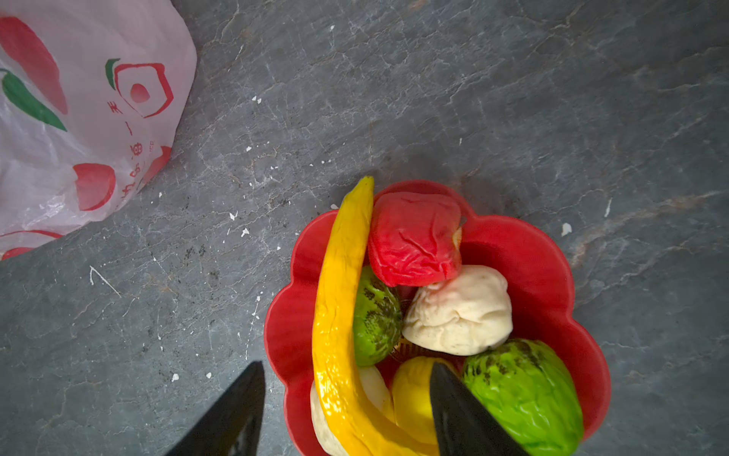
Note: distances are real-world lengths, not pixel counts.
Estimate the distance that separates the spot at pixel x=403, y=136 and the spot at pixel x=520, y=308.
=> 0.175 m.
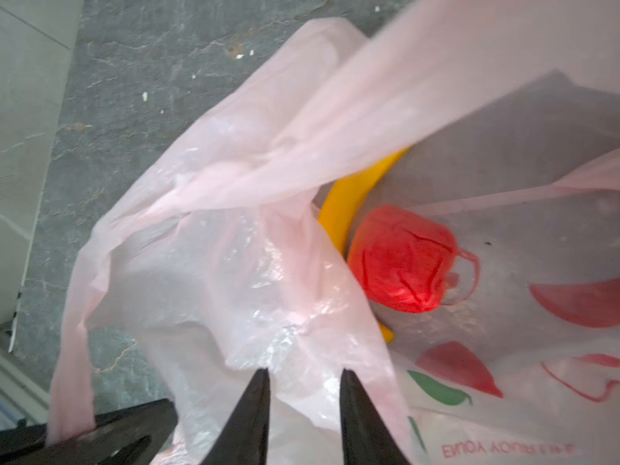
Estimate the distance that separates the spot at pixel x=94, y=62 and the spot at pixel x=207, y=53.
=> 0.179 m.
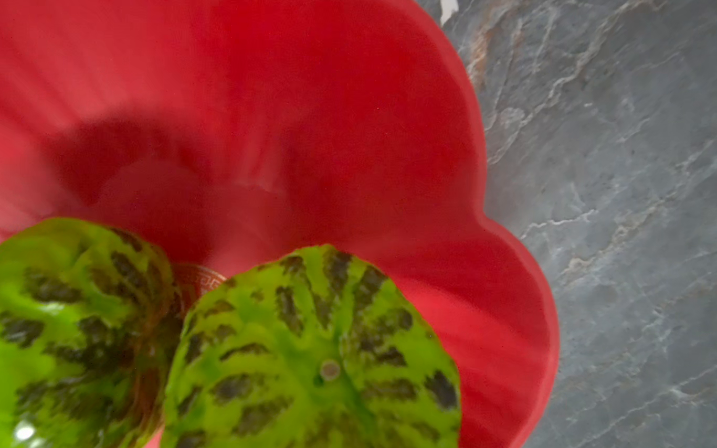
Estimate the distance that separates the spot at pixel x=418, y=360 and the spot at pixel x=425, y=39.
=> 0.070 m.
